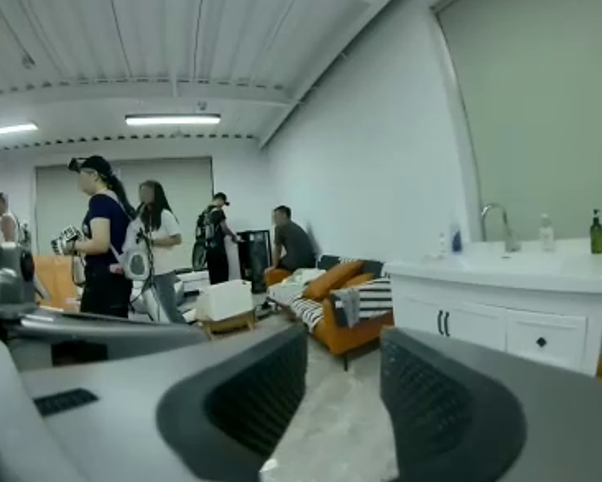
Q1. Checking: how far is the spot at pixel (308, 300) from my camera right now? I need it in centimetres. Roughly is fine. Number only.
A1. 218

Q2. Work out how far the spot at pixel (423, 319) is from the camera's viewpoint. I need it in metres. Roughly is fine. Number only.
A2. 1.12

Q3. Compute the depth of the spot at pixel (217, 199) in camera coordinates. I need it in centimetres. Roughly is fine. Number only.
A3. 372

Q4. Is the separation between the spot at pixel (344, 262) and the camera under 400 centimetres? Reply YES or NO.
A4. YES

